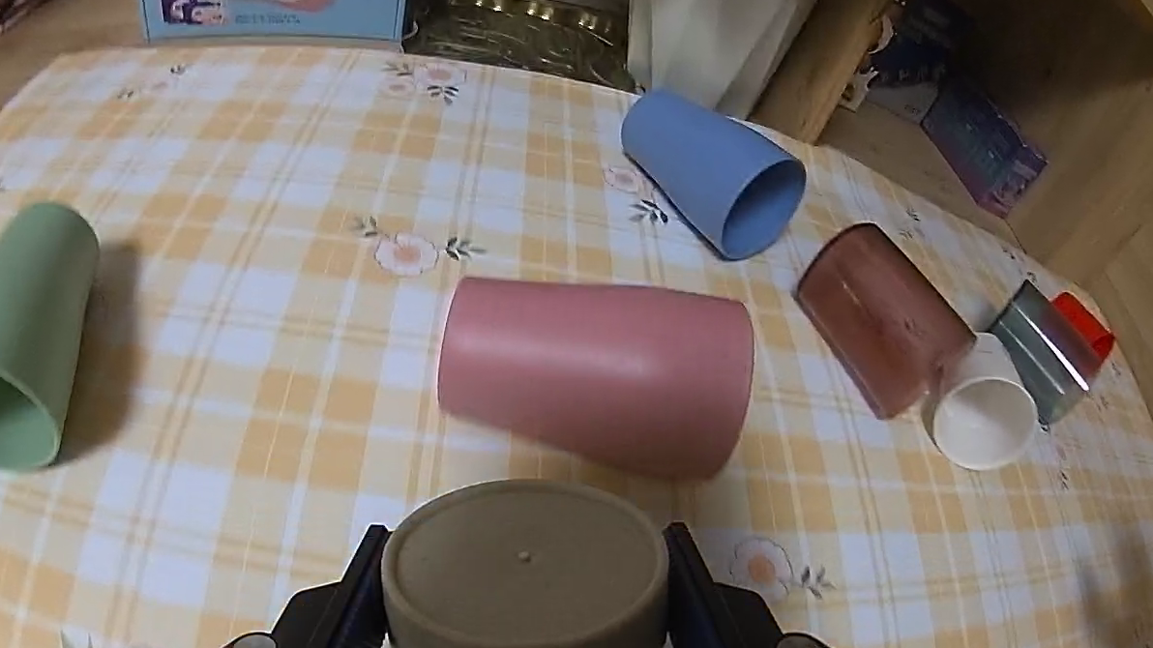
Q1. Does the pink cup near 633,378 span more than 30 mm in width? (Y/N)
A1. Y

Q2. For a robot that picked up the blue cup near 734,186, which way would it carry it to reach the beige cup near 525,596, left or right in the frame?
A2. Left

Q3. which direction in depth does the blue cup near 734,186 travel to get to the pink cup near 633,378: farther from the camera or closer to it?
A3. Closer

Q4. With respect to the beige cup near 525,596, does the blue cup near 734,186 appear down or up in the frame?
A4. Up

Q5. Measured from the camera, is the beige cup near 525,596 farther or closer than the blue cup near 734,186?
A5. Closer

